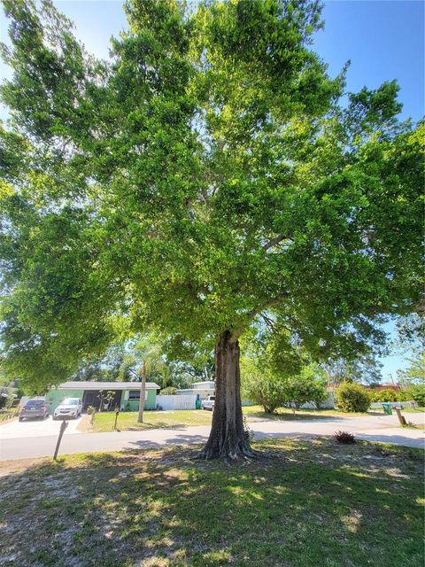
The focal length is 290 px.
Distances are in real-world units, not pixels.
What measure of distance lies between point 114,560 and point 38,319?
16.2ft

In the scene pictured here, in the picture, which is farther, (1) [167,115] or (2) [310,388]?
(2) [310,388]

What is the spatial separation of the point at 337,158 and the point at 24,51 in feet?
29.9

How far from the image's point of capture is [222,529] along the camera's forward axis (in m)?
4.82

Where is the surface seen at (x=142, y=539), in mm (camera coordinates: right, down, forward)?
(-1098, 3999, 4531)

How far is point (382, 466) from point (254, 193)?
9.36 meters

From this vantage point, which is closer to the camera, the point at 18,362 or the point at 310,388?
the point at 18,362

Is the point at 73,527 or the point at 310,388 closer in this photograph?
the point at 73,527

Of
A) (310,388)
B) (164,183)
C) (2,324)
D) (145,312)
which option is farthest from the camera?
(310,388)

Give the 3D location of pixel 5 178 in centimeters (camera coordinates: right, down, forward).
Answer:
(-614, -312, 862)

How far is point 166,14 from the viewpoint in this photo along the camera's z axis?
8.66m

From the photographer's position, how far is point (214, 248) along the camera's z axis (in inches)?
261

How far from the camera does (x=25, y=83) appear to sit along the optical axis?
7.82 m

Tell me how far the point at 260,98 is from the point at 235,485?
1029cm

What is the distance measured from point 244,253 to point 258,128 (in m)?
4.31

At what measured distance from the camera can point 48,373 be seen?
9.85 metres

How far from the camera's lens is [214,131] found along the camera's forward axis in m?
8.80

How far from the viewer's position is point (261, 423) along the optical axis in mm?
22984

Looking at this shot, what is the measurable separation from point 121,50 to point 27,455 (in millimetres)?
14104

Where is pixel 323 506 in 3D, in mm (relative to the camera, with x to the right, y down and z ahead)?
(2213, 4435, 5785)

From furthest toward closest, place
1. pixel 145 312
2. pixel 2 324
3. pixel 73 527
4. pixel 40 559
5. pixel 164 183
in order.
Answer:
pixel 145 312
pixel 2 324
pixel 164 183
pixel 73 527
pixel 40 559

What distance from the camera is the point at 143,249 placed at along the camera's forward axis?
6.43 meters

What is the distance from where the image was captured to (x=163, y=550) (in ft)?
13.9
